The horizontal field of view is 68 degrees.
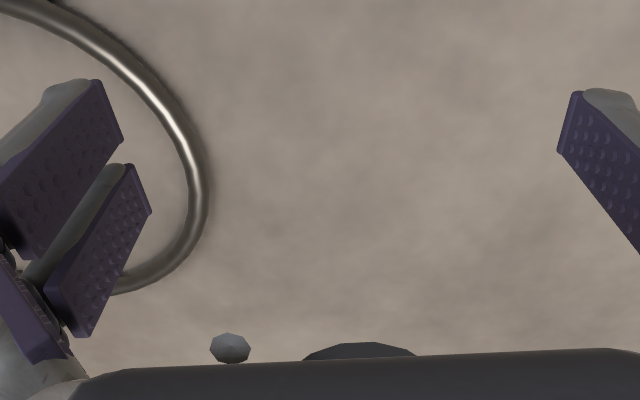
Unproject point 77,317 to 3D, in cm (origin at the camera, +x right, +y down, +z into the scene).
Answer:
(-5.5, 2.6, 10.6)

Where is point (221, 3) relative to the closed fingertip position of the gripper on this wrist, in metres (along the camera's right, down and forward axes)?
(-0.064, -0.098, 0.147)

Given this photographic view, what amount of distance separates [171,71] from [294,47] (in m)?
0.082

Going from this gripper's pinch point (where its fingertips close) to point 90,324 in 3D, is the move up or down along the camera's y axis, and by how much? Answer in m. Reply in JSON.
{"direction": "down", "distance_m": 0.047}

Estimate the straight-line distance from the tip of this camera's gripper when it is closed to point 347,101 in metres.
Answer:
0.192

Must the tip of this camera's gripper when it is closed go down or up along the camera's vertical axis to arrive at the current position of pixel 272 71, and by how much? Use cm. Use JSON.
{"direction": "up", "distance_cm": 6.5}

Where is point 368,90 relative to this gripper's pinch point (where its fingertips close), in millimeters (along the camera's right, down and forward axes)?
(26, -55, 181)

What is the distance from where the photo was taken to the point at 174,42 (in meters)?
0.294

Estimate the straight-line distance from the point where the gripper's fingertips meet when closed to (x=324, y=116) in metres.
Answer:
0.197

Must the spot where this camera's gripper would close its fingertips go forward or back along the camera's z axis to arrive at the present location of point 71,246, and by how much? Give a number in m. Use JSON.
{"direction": "back", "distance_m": 0.022}

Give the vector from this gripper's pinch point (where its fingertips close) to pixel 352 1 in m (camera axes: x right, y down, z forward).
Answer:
(0.013, -0.099, 0.145)

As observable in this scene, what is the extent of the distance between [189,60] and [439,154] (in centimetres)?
18.4

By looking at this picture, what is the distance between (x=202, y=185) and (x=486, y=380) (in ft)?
1.110

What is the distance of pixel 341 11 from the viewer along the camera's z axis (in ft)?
0.920

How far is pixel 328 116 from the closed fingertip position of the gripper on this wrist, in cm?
19.7

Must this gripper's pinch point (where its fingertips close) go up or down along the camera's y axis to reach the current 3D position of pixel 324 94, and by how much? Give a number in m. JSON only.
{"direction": "up", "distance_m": 0.052}

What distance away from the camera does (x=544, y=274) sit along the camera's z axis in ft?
1.378

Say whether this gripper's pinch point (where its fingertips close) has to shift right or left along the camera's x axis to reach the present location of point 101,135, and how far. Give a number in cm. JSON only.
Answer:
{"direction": "left", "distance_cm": 6.1}

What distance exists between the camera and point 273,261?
415 mm

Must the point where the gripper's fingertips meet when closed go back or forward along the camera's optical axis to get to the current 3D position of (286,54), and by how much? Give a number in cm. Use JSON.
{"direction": "forward", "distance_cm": 16.6}
